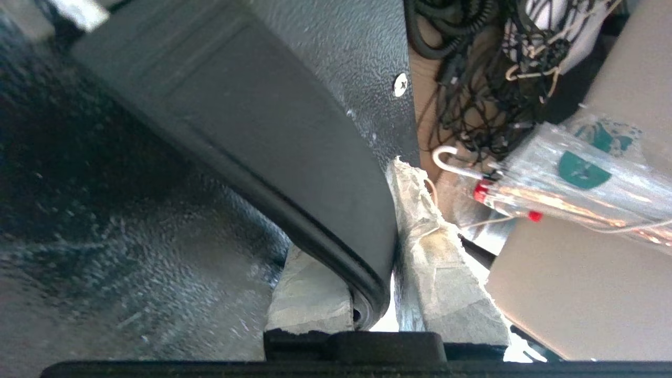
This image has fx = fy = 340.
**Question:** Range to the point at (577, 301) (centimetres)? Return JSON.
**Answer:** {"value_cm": 74.8}

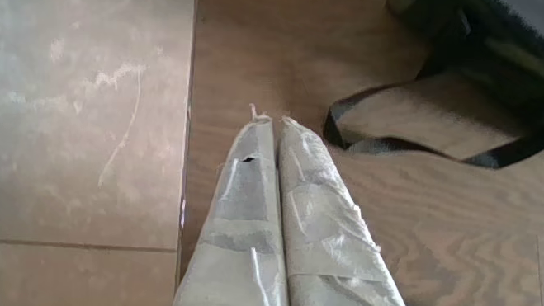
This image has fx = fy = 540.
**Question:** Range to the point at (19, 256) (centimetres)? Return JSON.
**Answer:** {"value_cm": 61.5}

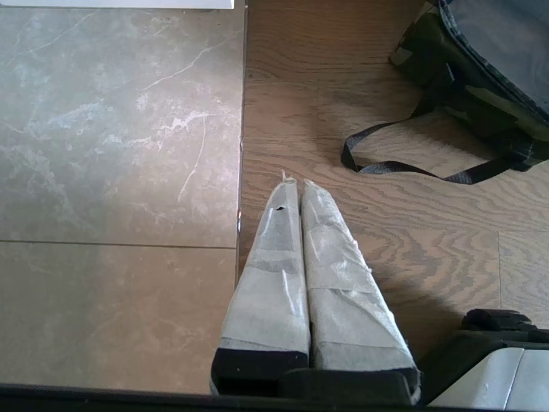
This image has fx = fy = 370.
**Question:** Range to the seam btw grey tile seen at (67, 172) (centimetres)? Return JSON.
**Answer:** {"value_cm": 63.2}

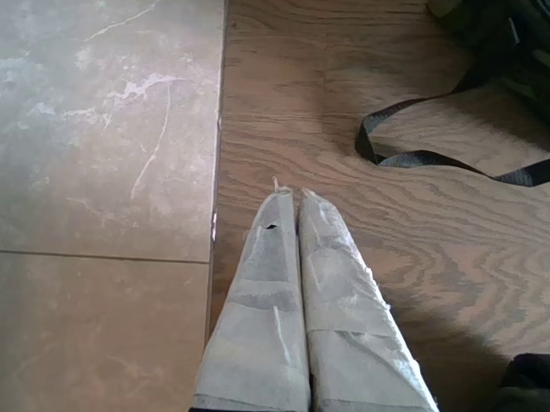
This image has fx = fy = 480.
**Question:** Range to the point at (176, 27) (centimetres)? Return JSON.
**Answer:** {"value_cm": 62.5}

